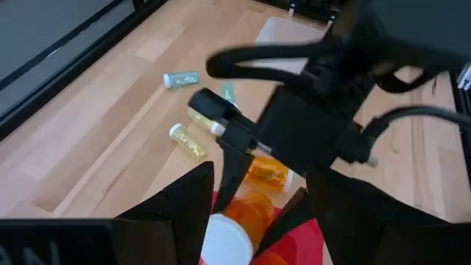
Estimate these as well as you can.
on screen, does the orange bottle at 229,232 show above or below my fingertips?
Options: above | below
below
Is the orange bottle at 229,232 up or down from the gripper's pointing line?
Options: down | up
down
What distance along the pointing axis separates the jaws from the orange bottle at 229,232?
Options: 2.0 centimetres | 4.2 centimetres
4.2 centimetres
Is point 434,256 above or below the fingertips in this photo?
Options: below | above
below
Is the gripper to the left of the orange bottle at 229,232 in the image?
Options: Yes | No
No
